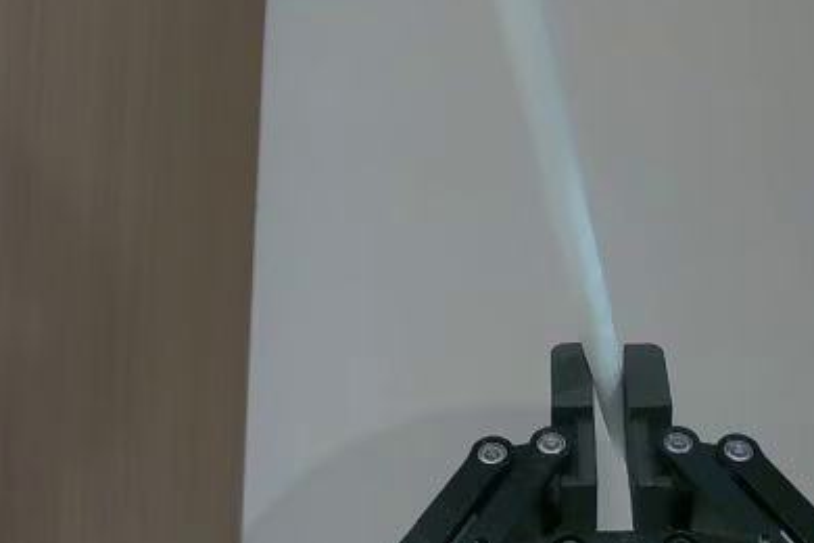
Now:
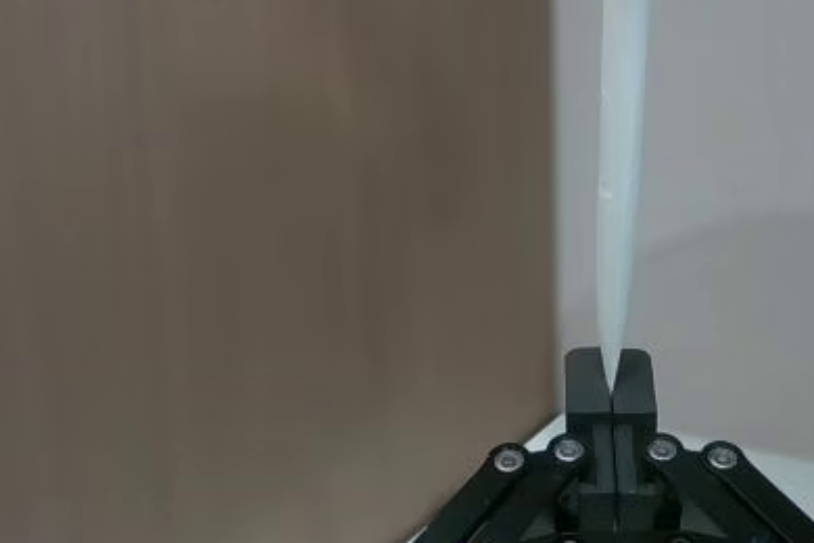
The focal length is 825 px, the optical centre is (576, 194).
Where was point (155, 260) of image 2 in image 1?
out of view
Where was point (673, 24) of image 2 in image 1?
[384, 214]
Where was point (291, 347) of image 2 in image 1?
out of view
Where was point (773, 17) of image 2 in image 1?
[482, 215]
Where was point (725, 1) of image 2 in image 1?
[437, 196]
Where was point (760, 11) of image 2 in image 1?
[471, 208]
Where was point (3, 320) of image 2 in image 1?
out of view
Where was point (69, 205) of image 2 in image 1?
out of view
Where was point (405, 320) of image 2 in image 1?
out of view
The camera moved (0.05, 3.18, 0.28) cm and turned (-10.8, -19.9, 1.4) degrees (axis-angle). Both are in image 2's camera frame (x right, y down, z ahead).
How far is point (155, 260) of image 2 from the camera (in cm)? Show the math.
In image 1: out of view, so can't triangulate
Depth by eye ≈ 43.4 cm
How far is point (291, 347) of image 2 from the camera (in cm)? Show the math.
In image 1: out of view, so can't triangulate
Depth by eye ≈ 52.9 cm
